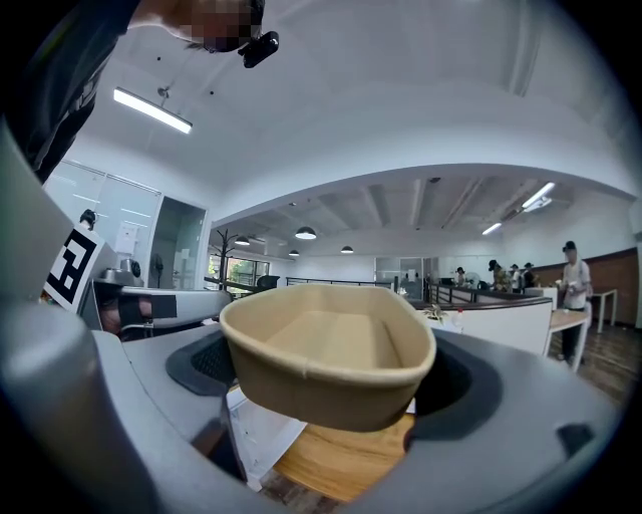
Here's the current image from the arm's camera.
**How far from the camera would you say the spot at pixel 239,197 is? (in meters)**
roughly 2.394 meters

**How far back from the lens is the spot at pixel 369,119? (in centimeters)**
roughly 140.9 centimeters

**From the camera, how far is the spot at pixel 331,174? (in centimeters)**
roughly 151.1 centimeters

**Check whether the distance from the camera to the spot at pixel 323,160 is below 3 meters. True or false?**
true

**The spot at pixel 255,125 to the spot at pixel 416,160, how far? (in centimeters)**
roughly 268.2 centimeters

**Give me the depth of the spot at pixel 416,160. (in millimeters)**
roughly 1104 millimeters

